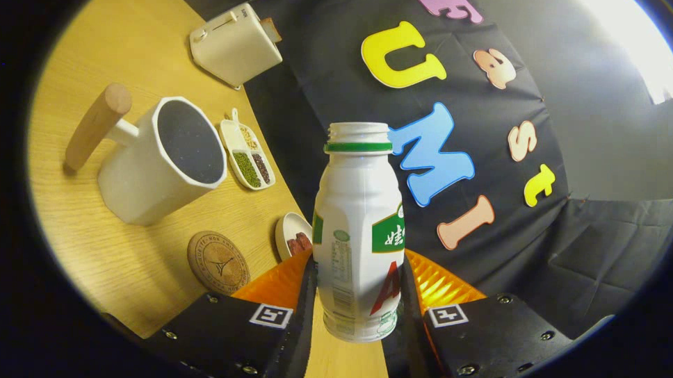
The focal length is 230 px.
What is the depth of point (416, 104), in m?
0.695
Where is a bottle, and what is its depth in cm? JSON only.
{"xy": [358, 208], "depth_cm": 10.3}
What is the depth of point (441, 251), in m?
0.733
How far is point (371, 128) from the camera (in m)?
0.107
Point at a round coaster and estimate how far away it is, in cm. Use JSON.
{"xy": [219, 267], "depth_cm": 17.5}
